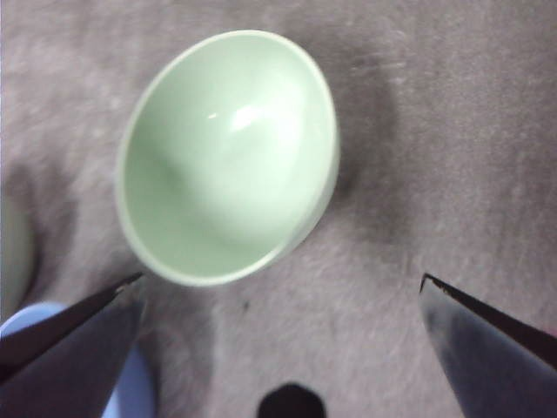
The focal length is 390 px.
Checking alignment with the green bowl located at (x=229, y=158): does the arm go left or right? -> Left
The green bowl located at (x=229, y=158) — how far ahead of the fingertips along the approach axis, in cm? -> Roughly 15 cm
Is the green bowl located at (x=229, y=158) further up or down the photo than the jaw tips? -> Up
